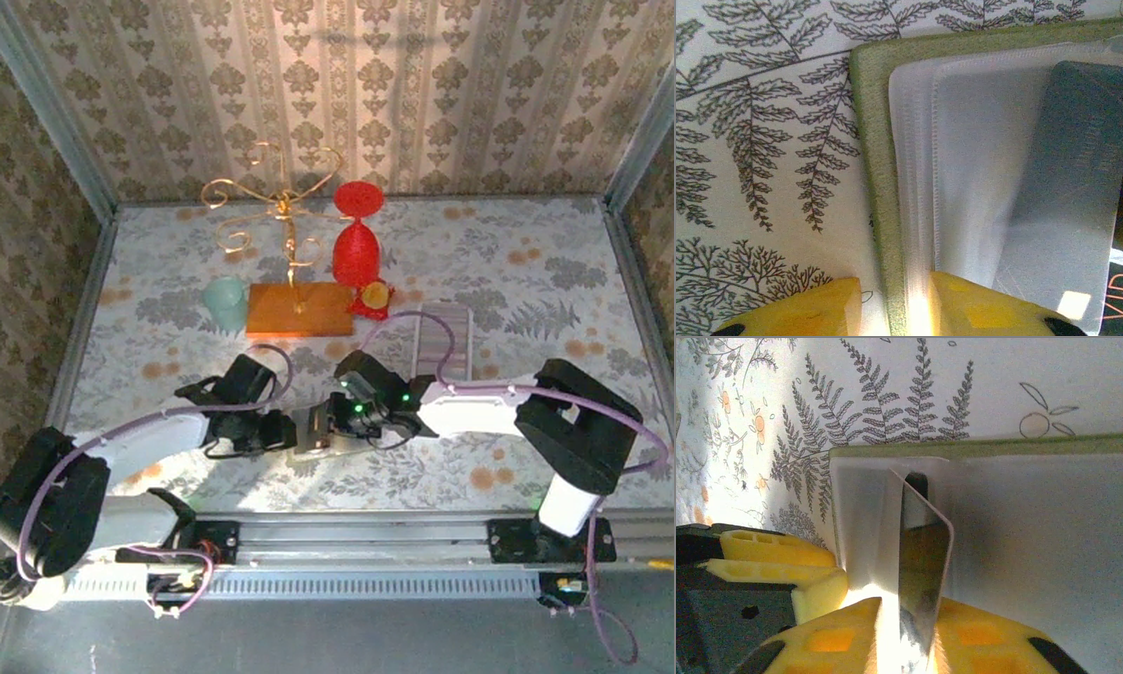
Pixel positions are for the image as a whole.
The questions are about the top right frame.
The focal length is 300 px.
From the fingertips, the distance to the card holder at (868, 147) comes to 1.8 inches.
